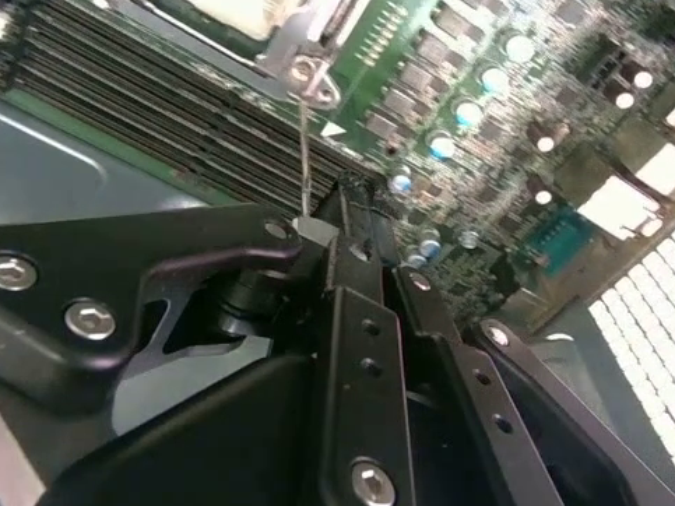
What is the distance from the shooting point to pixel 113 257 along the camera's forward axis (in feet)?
0.265

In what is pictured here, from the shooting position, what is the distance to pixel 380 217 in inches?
5.89

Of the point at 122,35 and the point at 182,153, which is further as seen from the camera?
the point at 182,153

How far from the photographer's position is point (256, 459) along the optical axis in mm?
67

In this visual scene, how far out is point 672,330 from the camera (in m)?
0.171

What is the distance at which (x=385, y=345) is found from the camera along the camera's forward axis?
0.296 feet

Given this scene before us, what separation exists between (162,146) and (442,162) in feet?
0.348

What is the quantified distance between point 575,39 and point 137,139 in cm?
15.8

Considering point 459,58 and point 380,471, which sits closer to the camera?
point 380,471

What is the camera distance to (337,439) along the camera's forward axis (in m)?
0.067

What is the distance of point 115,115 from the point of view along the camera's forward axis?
0.653ft

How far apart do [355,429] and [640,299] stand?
15.4cm

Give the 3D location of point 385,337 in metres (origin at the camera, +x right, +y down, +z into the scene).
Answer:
(0.008, 0.014, 0.092)

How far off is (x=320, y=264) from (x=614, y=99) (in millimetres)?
130

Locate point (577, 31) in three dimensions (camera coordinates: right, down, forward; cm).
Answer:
(8.0, -7.4, 18.5)

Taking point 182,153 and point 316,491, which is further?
point 182,153

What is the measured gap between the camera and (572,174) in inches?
8.05

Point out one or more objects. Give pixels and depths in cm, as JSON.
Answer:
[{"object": "thin locking lever", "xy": [306, 148], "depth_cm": 20.5}]
